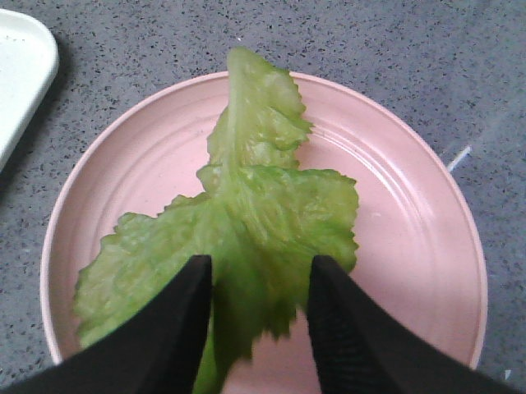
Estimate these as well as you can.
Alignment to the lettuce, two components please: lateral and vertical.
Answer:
Right: 0.001 m, up: 0.003 m.
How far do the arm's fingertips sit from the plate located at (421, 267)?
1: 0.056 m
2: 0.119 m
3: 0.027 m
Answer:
2: 0.119 m
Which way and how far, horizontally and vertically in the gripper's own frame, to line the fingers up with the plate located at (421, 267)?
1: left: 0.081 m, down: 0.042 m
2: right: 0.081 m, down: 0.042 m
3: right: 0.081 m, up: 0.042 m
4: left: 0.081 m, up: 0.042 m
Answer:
2: right: 0.081 m, down: 0.042 m
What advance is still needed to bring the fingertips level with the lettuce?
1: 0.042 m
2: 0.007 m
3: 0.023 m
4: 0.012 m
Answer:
1: 0.042 m
